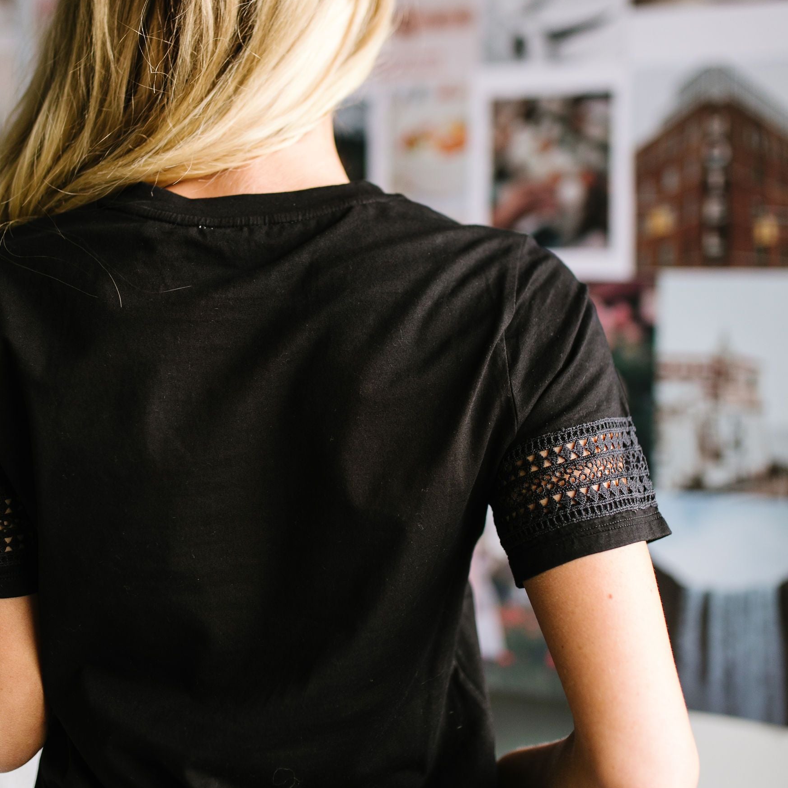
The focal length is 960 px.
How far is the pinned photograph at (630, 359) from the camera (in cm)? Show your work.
Endpoints: (631, 281), (648, 465)
Real span ≈ 27.4 cm
Apparent span = sqrt((648 - 631)^2 + (465 - 281)^2) = 185 px
Distance = focal length * real span / apparent span = 960 * 27.4 / 185 = 142.2 cm
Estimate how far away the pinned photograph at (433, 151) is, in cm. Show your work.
Endpoints: (453, 83), (453, 218)
Real span ≈ 21.7 cm
Apparent span = 218 - 83 = 135 px
Distance = focal length * real span / apparent span = 960 * 21.7 / 135 = 154.3 cm
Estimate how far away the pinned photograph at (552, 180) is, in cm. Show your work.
Endpoints: (551, 95), (551, 248)
Real span ≈ 23.4 cm
Apparent span = 248 - 95 = 153 px
Distance = focal length * real span / apparent span = 960 * 23.4 / 153 = 146.8 cm
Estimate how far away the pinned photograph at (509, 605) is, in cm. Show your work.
Endpoints: (489, 509), (561, 703)
Real span ≈ 32.8 cm
Apparent span = sqrt((561 - 489)^2 + (703 - 509)^2) = 207 px
Distance = focal length * real span / apparent span = 960 * 32.8 / 207 = 152.1 cm
